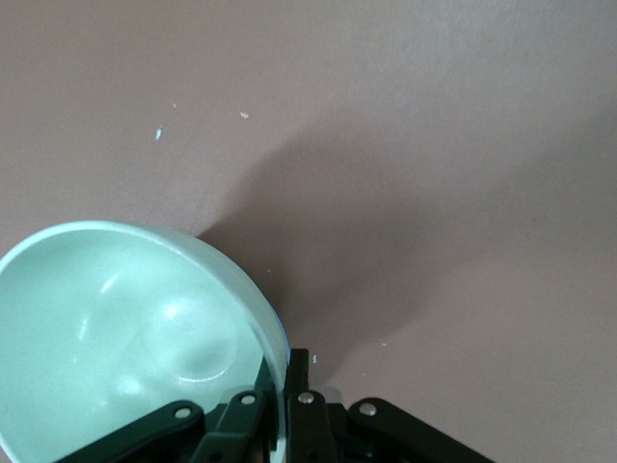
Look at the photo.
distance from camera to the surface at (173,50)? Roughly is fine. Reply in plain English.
From the viewpoint of this photo, the surface at (173,50) is 21 centimetres away.

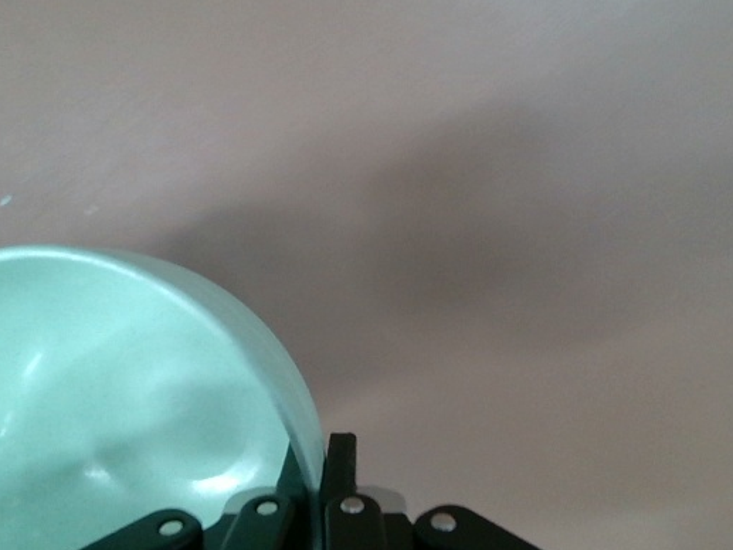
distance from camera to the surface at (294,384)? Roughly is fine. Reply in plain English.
From the viewpoint of this photo, the surface at (294,384) is 16 centimetres away.

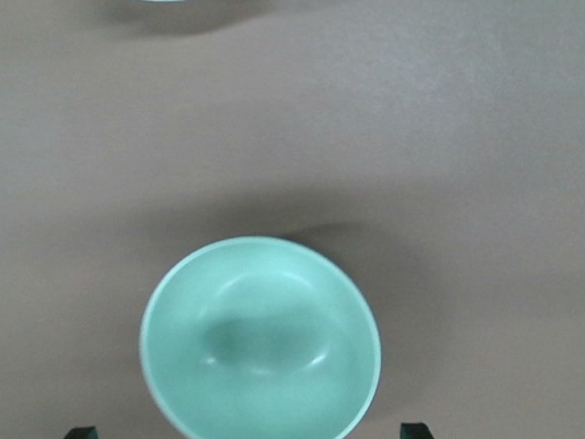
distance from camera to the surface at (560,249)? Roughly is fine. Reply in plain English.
From the viewpoint of this photo, the surface at (560,249) is 30 centimetres away.

